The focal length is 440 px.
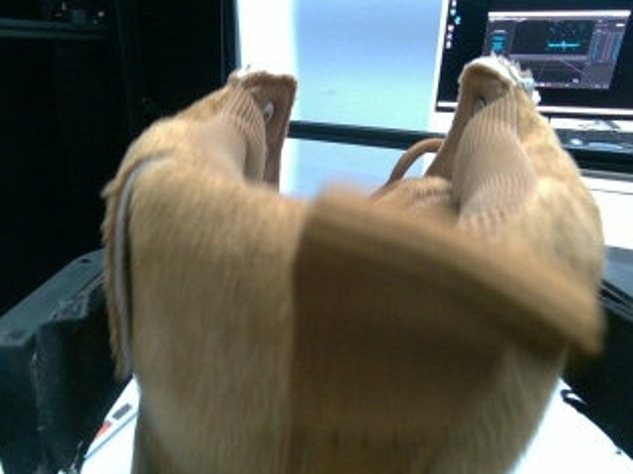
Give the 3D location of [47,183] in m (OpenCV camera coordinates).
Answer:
(-0.748, -0.148, 1.169)

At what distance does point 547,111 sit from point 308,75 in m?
0.775

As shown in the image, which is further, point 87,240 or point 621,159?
point 87,240

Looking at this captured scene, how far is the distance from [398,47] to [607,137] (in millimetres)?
666

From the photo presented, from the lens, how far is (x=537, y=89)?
1358mm

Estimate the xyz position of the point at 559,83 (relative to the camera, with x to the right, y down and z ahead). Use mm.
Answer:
(729, -463, 1343)

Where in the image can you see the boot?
(322, 298)

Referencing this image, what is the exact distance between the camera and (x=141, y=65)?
1.252 m

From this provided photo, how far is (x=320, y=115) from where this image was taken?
156.3 centimetres

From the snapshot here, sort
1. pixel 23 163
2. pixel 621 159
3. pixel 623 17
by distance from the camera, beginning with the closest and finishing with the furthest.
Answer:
pixel 621 159 → pixel 23 163 → pixel 623 17

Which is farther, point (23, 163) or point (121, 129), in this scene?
point (121, 129)

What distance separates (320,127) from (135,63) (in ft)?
2.018

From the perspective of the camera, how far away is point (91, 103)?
121.9cm

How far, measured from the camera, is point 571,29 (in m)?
1.286

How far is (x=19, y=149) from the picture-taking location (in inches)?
42.78

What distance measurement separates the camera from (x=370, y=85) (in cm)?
148.2

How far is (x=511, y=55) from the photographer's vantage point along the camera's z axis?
1.343 meters

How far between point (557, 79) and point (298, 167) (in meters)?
0.884
